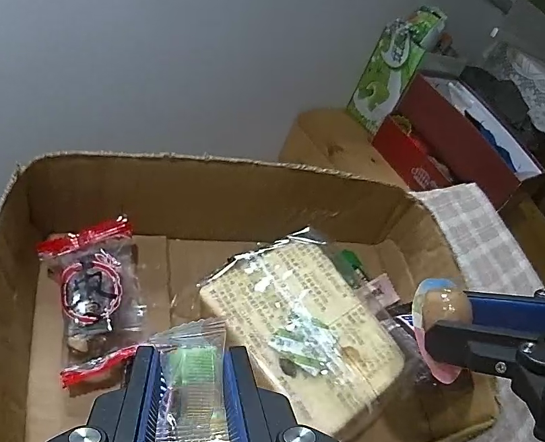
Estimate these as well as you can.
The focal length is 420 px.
- Depth-wise, which is further back, the green sweet at column 193, row 377 or the cardboard box at column 200, row 182?
A) the green sweet
B) the cardboard box
- B
- Quick sanity check: the spot at pixel column 473, row 413 more than 0.1 m out from the camera?
A) Yes
B) No
- A
- I want to know how far the spot at pixel column 139, row 22 is from the camera.
A) 1.148 m
B) 0.531 m
- B
- How much distance separates the camera from the spot at pixel column 270, row 113?
A) 1.463 m
B) 2.579 m
C) 0.830 m
- C
- Can you tell how far the spot at pixel column 304, row 93 is from the camera?
A) 0.836 m
B) 0.488 m
C) 1.433 m
D) 2.455 m
- A
- What's the z-distance of the spot at pixel column 370, row 138 from the camera?
A) 0.373 m
B) 1.405 m
C) 0.581 m
D) 0.903 m
- D
